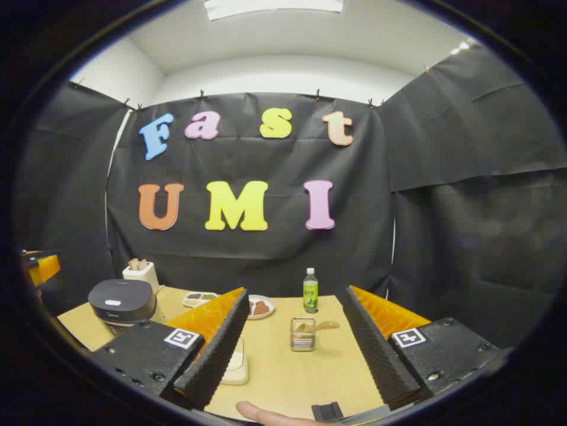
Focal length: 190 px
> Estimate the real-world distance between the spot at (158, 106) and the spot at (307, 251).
It comes to 61 inches.
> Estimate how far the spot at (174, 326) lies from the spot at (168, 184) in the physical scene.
About 45 inches apart.
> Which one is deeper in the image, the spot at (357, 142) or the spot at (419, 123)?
It's the spot at (357, 142).
